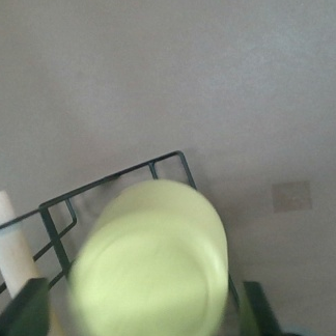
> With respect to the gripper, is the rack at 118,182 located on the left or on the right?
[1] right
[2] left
[2]
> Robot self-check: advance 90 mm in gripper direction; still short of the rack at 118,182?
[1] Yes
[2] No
[1]
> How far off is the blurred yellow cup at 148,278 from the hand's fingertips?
0.9 cm
